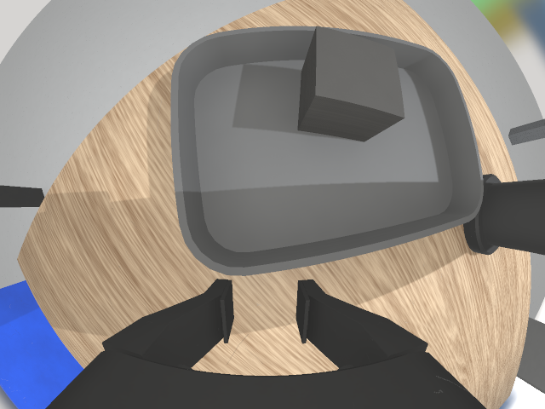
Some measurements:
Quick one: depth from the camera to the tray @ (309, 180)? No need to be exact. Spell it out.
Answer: Fifteen centimetres.
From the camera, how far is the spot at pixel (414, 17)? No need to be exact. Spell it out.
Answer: Sixteen centimetres.
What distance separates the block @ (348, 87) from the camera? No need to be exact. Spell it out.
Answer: Nine centimetres.
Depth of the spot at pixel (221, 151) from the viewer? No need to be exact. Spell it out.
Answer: Fourteen centimetres.
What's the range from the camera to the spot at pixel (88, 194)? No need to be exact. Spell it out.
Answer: Fourteen centimetres.
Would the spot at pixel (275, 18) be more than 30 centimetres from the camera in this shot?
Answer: No.
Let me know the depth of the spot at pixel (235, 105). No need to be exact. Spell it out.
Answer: Fourteen centimetres.
